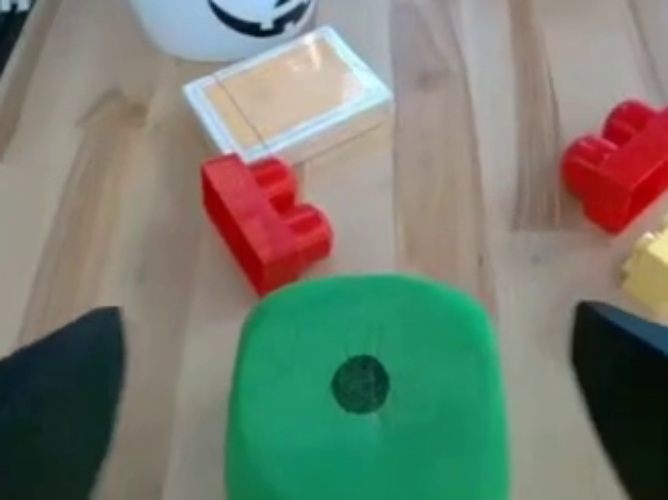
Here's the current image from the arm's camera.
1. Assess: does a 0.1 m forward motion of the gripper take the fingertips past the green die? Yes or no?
yes
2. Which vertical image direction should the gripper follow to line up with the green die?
down
